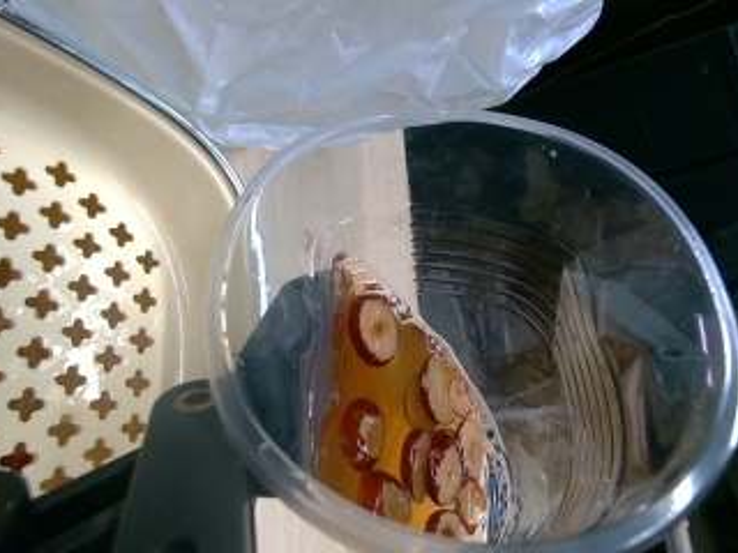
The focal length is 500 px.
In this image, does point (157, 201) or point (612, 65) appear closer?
point (157, 201)

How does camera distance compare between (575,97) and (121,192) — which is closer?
(121,192)

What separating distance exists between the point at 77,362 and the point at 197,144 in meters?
0.071

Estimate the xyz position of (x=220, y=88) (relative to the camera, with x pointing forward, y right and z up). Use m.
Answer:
(0.215, -0.062, 0.079)

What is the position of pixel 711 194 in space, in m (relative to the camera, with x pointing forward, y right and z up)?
(1.429, 1.027, 0.246)

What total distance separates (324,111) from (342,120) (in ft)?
0.042

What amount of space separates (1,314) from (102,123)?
0.057m

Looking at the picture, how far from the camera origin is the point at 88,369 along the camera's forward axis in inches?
5.53

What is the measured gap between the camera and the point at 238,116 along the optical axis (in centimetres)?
23.1

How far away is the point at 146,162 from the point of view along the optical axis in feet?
0.510

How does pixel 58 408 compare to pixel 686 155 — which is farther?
pixel 686 155

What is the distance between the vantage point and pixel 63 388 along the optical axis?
13.5 centimetres

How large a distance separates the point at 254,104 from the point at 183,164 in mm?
80

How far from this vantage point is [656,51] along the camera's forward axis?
4.461ft

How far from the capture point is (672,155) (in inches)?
53.73

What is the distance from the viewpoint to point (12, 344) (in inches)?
5.01

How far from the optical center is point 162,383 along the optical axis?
6.19 inches
